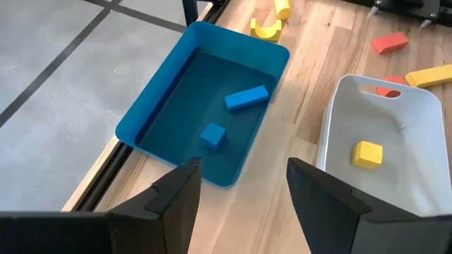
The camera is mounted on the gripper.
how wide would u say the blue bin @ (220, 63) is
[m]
0.191 m
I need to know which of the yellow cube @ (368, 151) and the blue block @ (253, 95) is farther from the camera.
The blue block
